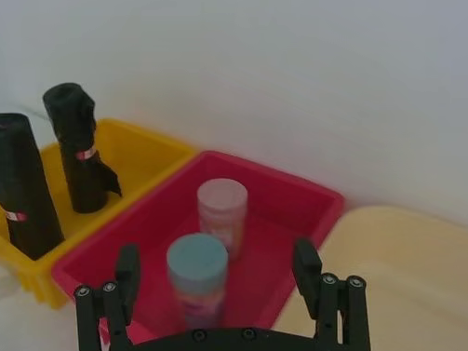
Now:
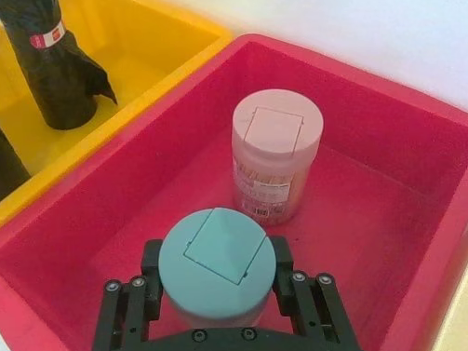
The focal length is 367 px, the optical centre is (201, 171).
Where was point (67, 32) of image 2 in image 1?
[96, 150]
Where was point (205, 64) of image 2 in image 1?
[181, 168]
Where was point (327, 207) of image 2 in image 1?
[260, 252]
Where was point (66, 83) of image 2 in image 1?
[92, 181]
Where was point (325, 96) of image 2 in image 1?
[254, 185]
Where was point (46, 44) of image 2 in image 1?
[85, 157]
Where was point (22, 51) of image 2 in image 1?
[68, 162]
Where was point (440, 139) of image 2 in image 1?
[317, 204]
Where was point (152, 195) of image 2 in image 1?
[148, 249]
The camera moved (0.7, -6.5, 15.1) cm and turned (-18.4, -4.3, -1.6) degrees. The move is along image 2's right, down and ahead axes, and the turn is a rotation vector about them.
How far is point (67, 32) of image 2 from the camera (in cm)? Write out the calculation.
In image 1: (96, 150)
Lens distortion: small
With the camera's turn undone = (96, 150) rotated by (18.4, 4.3, 1.6) degrees = (121, 24)
Parallax in x = 121 - 67 = 54 px
Pixels from centre = 121 - 201 = -80 px
Depth = (focal length * move right - pixels from centre * move ahead) / parallax = (367 * 0.7 - (-80) * 15.1) / 54 = (256.9 - (-1208)) / 54 = 1464.9 / 54 = 27.1 cm
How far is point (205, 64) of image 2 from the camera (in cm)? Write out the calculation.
In image 1: (181, 168)
Lens distortion: small
With the camera's turn undone = (181, 168) rotated by (18.4, 4.3, 1.6) degrees = (210, 45)
Parallax in y = 45 - 64 = -19 px
Pixels from centre = 45 - 171 = -126 px
Depth = (focal length * move down - pixels from centre * move ahead) / parallax = (367 * (-6.5) - (-126) * 15.1) / (-19) = (-2385.5 - (-1902.6)) / (-19) = -482.9 / (-19) = 25.4 cm
